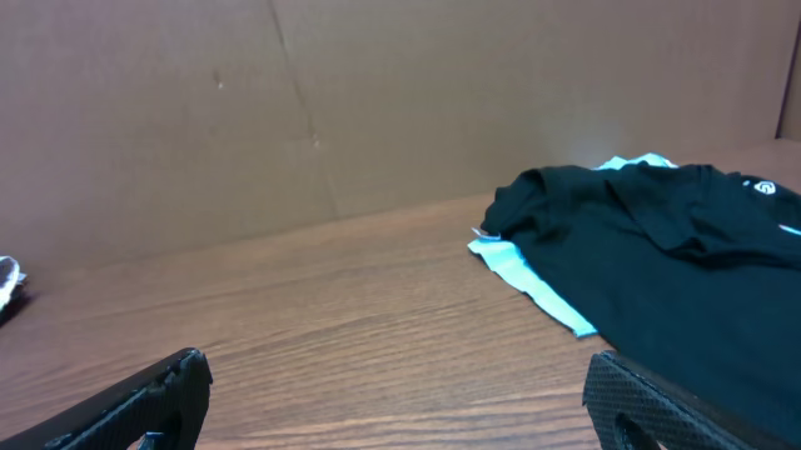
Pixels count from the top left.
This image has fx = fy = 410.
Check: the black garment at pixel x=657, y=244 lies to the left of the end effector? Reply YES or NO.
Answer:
NO
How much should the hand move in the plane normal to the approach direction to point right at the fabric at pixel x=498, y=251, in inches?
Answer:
In the tool frame, pointing the fingers straight at the fabric at pixel x=498, y=251 calls for a shift of 4.3 in right and 5.7 in down.
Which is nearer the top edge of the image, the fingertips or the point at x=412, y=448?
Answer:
The fingertips are closer to the top edge than the point at x=412, y=448.
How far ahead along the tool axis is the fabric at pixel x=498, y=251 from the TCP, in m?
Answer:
0.325 m or so.
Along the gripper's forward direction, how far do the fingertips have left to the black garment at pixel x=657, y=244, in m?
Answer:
About 0.258 m.
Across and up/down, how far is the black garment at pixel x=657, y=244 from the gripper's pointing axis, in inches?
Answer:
The gripper should go 9.3 in right and 3.9 in down.
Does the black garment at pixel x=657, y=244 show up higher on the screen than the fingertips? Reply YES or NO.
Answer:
YES.
